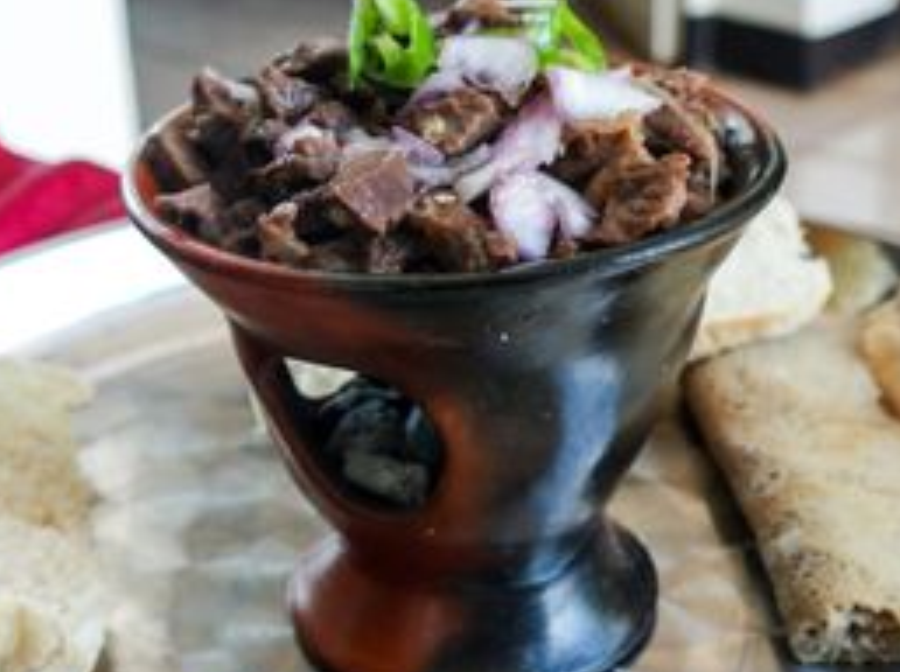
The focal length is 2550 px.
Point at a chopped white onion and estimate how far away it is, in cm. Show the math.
Location: (485, 68)
Endpoints: (418, 89), (537, 61)
Size in the image = √((537 − 418)² + (89 − 61)²) = 122 px
Real size ≈ 2.7 cm
Depth = focal length × real size ÷ size in the image = 2550 × 2.7 ÷ 122 = 56.4 cm
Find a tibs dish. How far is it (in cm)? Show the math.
Location: (442, 145)
Endpoints: (148, 159), (737, 131)
Size in the image = √((737 − 148)² + (159 − 131)²) = 590 px
Real size ≈ 12.6 cm
Depth = focal length × real size ÷ size in the image = 2550 × 12.6 ÷ 590 = 54.5 cm
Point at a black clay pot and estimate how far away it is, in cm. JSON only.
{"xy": [495, 428], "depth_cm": 55.5}
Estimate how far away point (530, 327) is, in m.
0.526
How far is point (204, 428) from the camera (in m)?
0.729
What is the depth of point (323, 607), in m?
0.628
